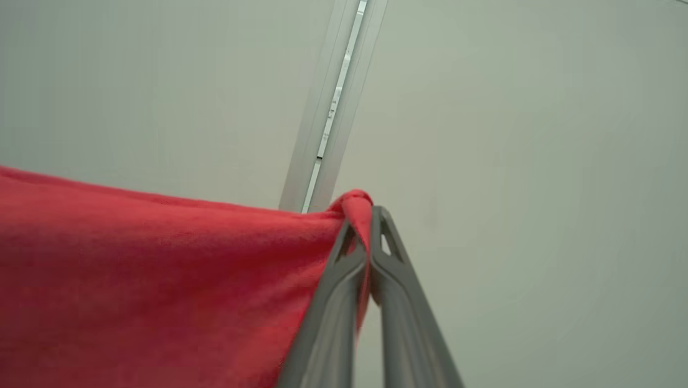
**Question:** Let me know whether the metal joint strip @ (333, 105) is farther from the camera than 79 cm. Answer yes or no.
**Answer:** no

**Question:** Depth of the spot at (670, 238) from the viewer (centimeters)? Roughly is fine. Leave out the unit.
**Answer:** 50

**Question:** Distance, the metal joint strip @ (333, 105) to the spot at (538, 374) (centimeters)? Roughly is fine. Leave out the unit.
**Answer:** 59

**Question:** What is the distance between the camera and the spot at (417, 108) (centimeters)? Roughly is fine. Leave out the unit.
**Answer:** 52

**Question:** Estimate the real-world distance between the spot at (670, 238) and the spot at (533, 361). Measure in centimeters. Roughly is fine. Leave out the unit.
**Answer:** 32

**Question:** Depth of the spot at (48, 114) from the viewer (centimeters)? Roughly is fine. Leave out the unit.
**Answer:** 54

